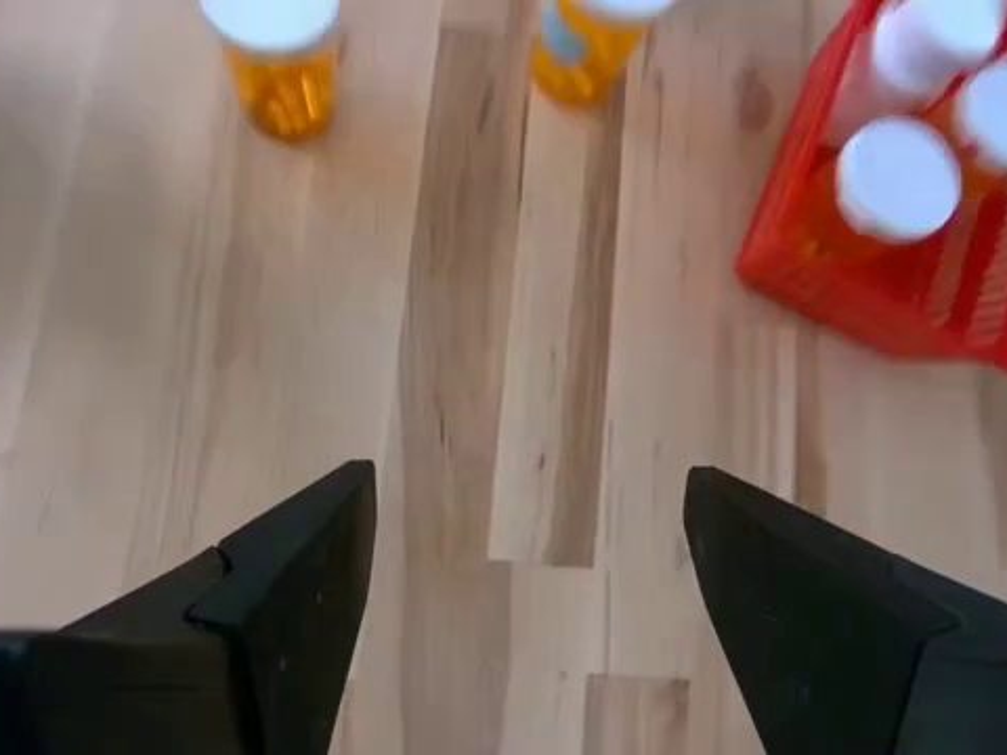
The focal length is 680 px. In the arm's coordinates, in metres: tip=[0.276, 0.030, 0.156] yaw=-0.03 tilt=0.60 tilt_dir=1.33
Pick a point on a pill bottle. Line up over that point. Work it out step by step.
Pill bottle: at (256, 34)
Going straight down, the gripper lands at: (447, 528)
Gap right in the picture ~ -0.071 m
Gap up in the picture ~ 0.152 m
Picture right, in the arm's axes = (cos(yaw), sin(yaw)) = (cos(-0.03), sin(-0.03)) = (1.000, -0.030)
Picture up, in the arm's axes = (-sin(yaw), cos(yaw)) = (0.030, 1.000)
Move = gap right * picture right + gap up * picture up = -0.071 * (1.000, -0.030) + 0.152 * (0.030, 1.000) = (-0.066, 0.154) m
Goal = tip + move = (0.276, 0.030) + (-0.066, 0.154) = (0.210, 0.184) m
Distance to move = sqrt((-0.066)**2 + 0.154**2) = 0.168 m
Lined up to begin with (within 0.02 m)? 0.168 >= 0.02, so no
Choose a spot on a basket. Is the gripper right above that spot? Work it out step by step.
Basket: at (943, 300)
Going straight down, the gripper lands at: (447, 528)
Gap right in the picture ~ 0.218 m
Gap up in the picture ~ 0.099 m
Picture right, in the arm's axes = (cos(yaw), sin(yaw)) = (cos(-0.03), sin(-0.03)) = (1.000, -0.030)
Picture up, in the arm's axes = (-sin(yaw), cos(yaw)) = (0.030, 1.000)
Move = gap right * picture right + gap up * picture up = 0.218 * (1.000, -0.030) + 0.099 * (0.030, 1.000) = (0.221, 0.092) m
Goal = tip + move = (0.276, 0.030) + (0.221, 0.092) = (0.497, 0.122) m
Distance to move = sqrt(0.221**2 + 0.092**2) = 0.239 m
Lined up (within 0.02 m)? 0.239 >= 0.02, so no
